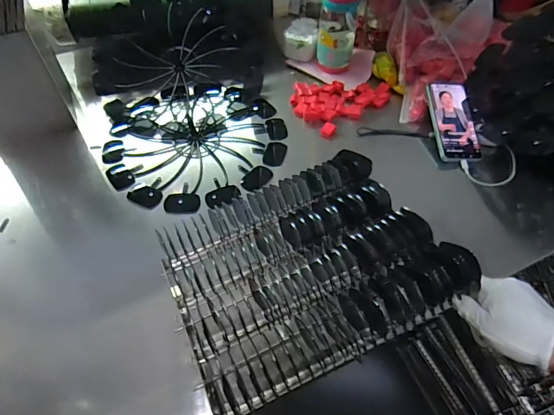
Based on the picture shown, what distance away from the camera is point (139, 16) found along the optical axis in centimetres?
80.1

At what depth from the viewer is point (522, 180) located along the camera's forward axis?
701 mm

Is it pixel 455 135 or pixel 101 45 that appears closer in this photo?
pixel 455 135

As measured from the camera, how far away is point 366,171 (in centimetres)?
70.1

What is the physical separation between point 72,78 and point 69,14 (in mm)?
162

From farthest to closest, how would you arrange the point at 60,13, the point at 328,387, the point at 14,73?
the point at 328,387
the point at 60,13
the point at 14,73

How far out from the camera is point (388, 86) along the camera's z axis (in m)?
0.816

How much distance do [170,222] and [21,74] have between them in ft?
1.120

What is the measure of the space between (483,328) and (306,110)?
49.1cm

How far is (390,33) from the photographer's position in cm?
82.7

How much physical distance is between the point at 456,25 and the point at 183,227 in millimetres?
666

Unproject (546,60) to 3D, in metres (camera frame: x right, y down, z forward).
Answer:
(0.463, -0.253, 0.692)

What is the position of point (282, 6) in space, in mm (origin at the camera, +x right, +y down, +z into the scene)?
(12, -429, 861)

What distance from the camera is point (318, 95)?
2.639 ft

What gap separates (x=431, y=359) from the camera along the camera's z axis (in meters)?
1.087

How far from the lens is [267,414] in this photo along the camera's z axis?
115.7 centimetres

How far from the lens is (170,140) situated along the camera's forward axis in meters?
0.750

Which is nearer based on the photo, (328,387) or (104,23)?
(104,23)

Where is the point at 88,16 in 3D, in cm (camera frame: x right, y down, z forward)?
(-36.8, -37.2, 78.6)

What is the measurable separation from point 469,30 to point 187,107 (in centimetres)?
58.7

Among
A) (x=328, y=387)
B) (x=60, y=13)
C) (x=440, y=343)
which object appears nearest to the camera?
(x=60, y=13)

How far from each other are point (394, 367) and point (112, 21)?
115.5 cm

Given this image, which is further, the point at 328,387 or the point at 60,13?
the point at 328,387
